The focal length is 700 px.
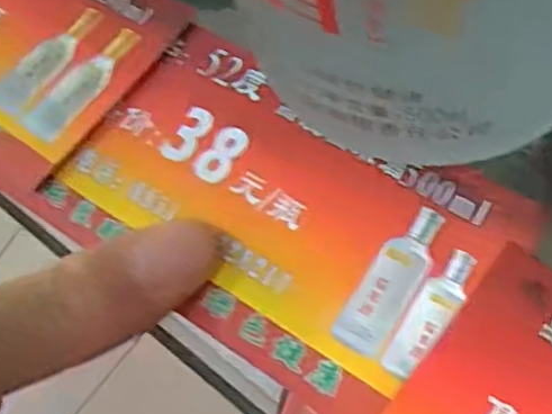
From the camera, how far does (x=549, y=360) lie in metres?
0.114

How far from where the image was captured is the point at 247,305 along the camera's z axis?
12.5cm

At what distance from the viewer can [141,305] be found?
0.396ft

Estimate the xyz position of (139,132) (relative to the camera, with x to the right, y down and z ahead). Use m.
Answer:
(-0.027, -0.015, 0.141)

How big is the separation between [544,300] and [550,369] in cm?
1.1

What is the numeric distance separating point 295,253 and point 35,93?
0.211 feet

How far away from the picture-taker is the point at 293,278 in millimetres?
125

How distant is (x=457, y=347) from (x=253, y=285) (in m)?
0.036

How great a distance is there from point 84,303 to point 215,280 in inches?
0.88

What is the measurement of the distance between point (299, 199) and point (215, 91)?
0.097 ft

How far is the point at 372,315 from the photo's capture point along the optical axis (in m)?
0.121

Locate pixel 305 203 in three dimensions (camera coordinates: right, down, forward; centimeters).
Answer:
(0.5, -0.1, 13.0)

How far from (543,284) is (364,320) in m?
0.031

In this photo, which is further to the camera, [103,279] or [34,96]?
[34,96]

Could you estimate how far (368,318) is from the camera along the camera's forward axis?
121 mm

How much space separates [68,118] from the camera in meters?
0.144

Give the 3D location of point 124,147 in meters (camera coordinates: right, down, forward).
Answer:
(-0.030, -0.012, 0.141)

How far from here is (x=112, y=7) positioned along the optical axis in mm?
151

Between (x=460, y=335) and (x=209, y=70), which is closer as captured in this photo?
(x=460, y=335)

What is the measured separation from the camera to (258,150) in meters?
0.136

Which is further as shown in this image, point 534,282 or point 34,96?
point 34,96
